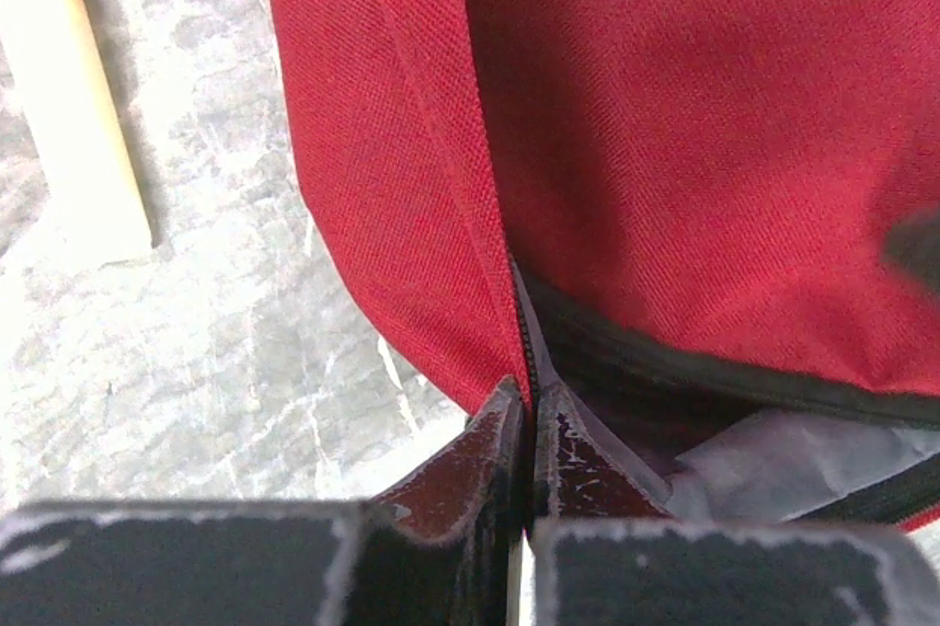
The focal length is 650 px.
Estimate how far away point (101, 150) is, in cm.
20.0
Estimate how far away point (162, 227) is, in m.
0.215
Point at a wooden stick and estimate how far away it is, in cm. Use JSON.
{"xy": [62, 100], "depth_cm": 19.4}
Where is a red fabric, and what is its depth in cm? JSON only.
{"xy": [770, 175], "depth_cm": 18.2}
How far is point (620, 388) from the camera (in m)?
0.195
